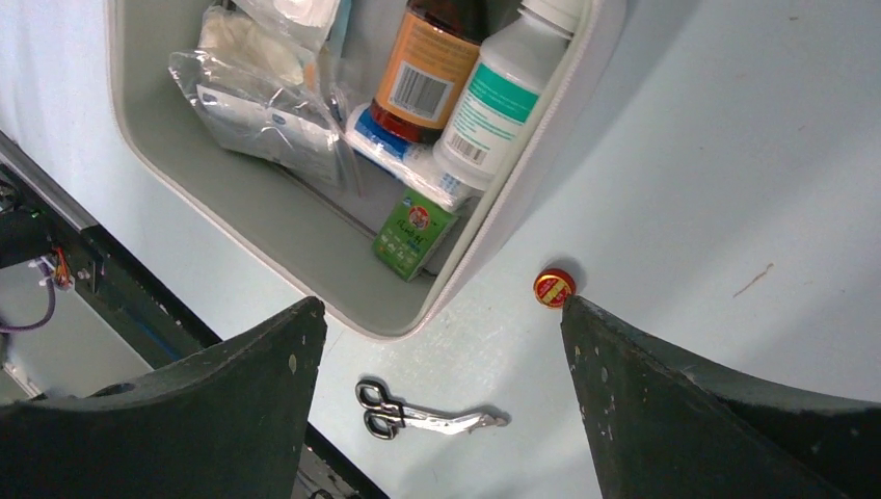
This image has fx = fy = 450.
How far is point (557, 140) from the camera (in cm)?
21.9
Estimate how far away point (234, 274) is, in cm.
43.6
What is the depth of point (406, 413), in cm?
39.5
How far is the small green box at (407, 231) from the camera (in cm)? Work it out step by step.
Real size ~ 3.7 cm
Edges: (388, 219), (435, 250)
Apparent size = sqrt((435 - 388)**2 + (250 - 219)**2) = 56 px
Depth = focal length * real size / apparent size = 450 * 3.7 / 56 = 29.7 cm
